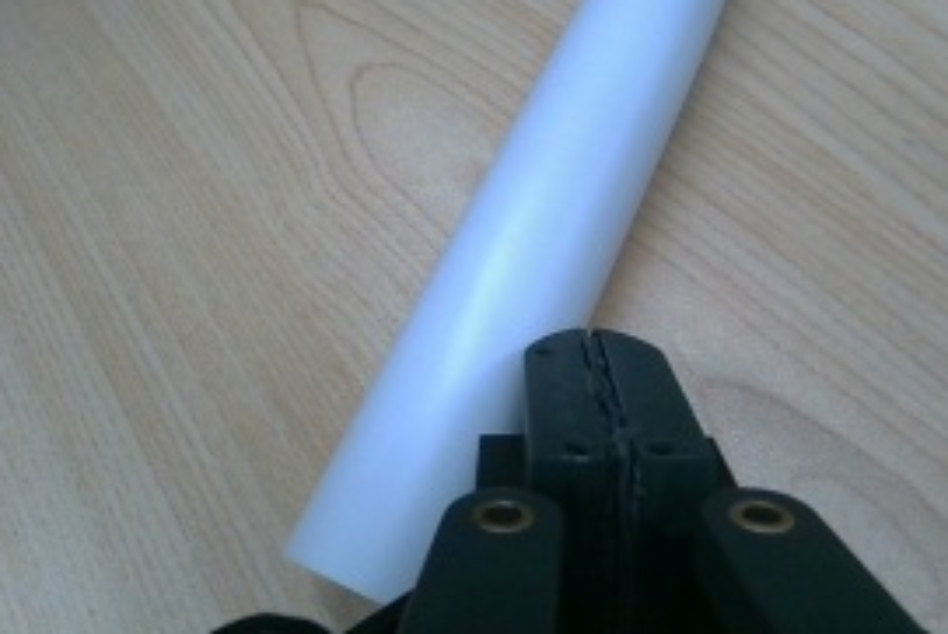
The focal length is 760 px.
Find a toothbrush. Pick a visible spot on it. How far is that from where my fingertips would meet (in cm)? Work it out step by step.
Where the fingertips would meet: pixel (583, 387), depth ≈ 11.2 cm
Toothbrush: pixel (536, 253), depth ≈ 11.9 cm
Forward = object depth - fingertip depth = 11.9 - 11.2 = 0.7 cm
Right of the fingertips ≈ -0.7 cm
Down from the fingertips ≈ -2.0 cm
Straight-line distance = √(forward² + right² + down²) = √(0.7² + (-0.7)² + (-2.0)²) = 2.2 cm
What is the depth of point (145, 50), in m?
0.17
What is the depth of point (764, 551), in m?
0.07
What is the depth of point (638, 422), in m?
0.08
